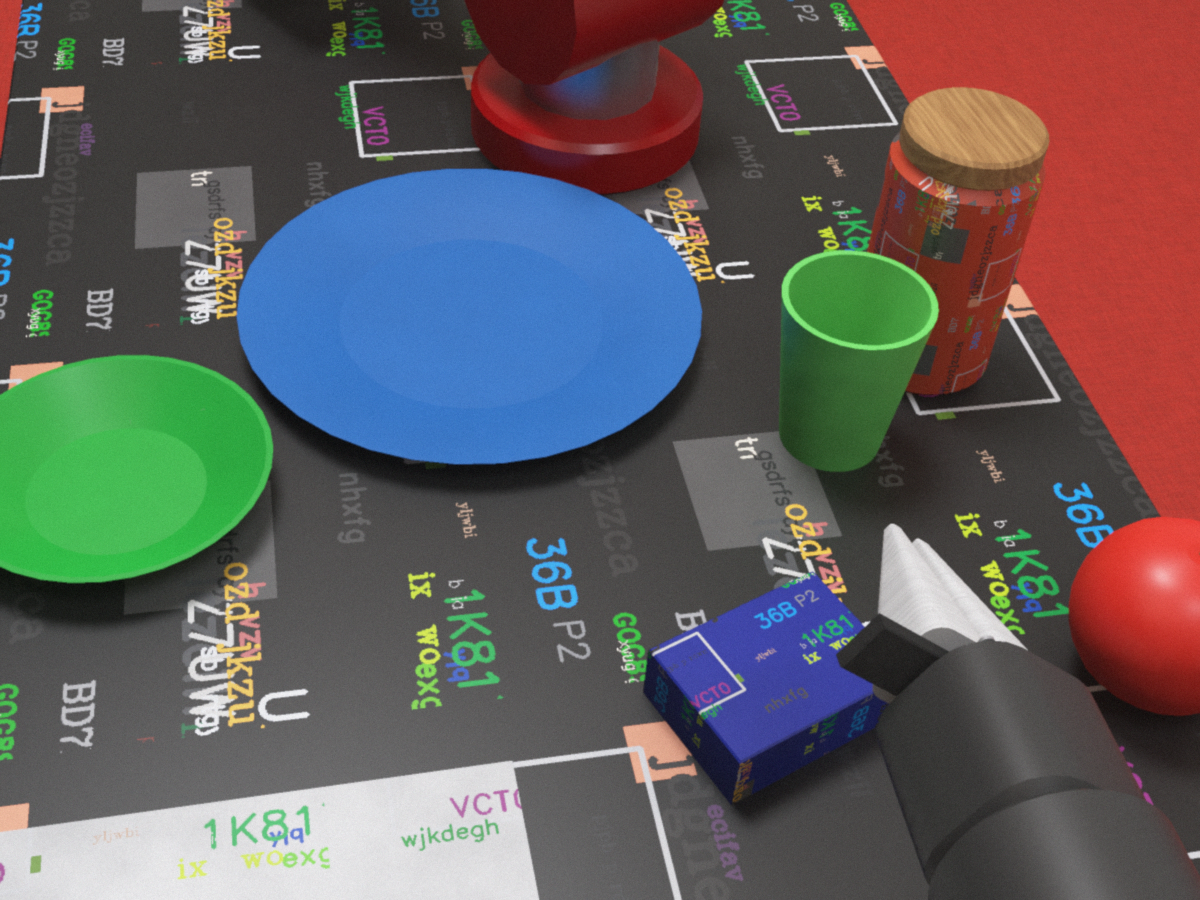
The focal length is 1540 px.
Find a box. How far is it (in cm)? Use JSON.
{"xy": [763, 687], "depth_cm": 61.5}
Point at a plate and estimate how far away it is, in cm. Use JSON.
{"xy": [469, 316], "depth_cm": 80.9}
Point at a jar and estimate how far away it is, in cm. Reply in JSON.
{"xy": [961, 219], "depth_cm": 70.8}
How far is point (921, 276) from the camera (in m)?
0.736
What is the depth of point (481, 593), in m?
0.681
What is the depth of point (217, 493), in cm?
70.4
